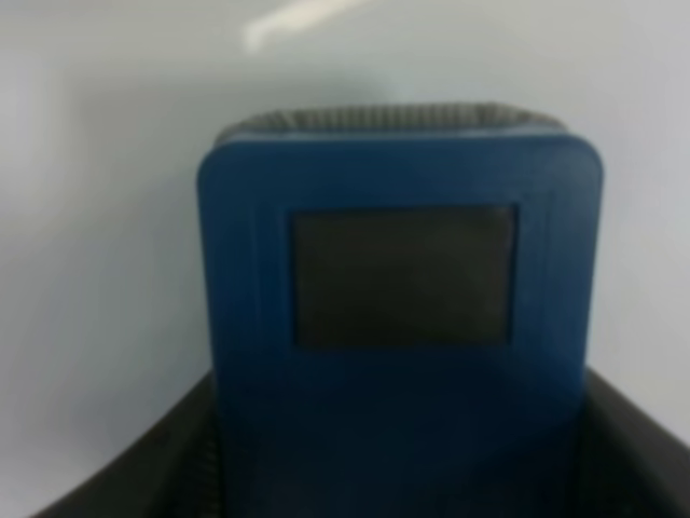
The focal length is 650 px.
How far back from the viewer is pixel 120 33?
0.12 metres

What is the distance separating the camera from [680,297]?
0.427 ft

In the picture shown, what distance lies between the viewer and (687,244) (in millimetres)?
128

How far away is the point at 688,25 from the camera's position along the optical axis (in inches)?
4.76

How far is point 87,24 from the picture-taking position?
12.0 centimetres

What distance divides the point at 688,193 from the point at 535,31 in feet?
0.14

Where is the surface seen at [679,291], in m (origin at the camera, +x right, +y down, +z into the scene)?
(0.066, 0.007, 0.130)

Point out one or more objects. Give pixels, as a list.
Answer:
- eraser (401, 274)

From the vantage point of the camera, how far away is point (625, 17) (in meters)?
0.12

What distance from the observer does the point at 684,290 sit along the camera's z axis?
13.0 centimetres

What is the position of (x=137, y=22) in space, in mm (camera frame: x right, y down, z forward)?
(-37, -42, 120)

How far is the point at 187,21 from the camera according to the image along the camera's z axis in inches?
4.71
